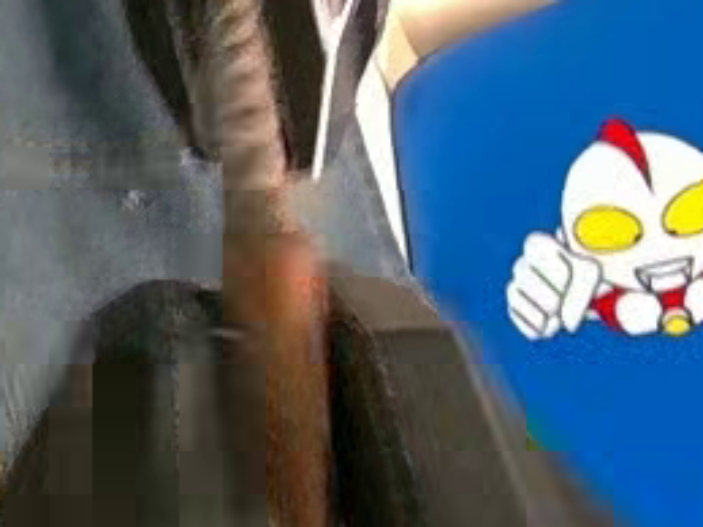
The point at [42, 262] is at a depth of 24.8 centimeters.
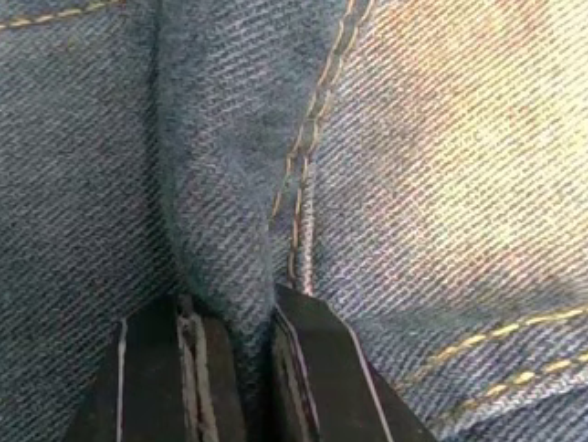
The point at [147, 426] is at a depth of 6.3 centimeters.
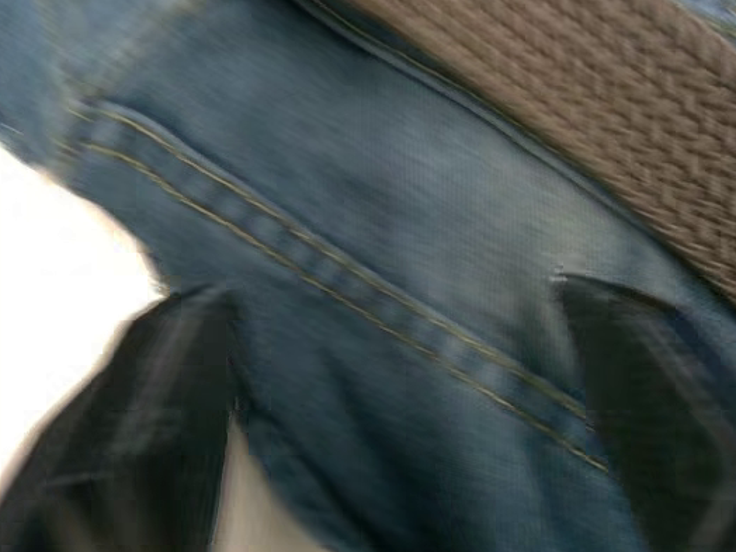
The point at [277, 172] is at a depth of 11.9 centimeters.
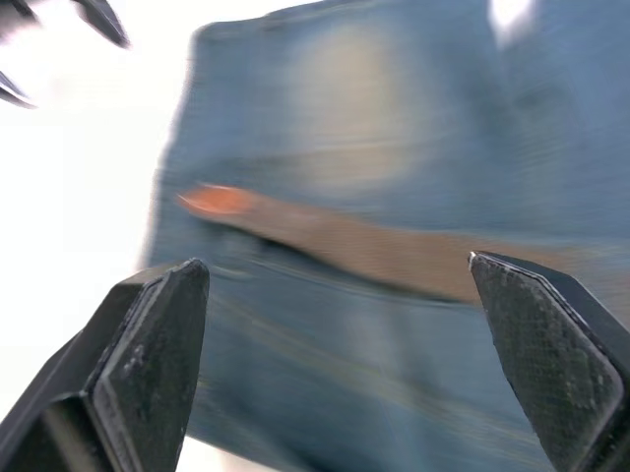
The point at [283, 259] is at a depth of 21.6 centimeters.
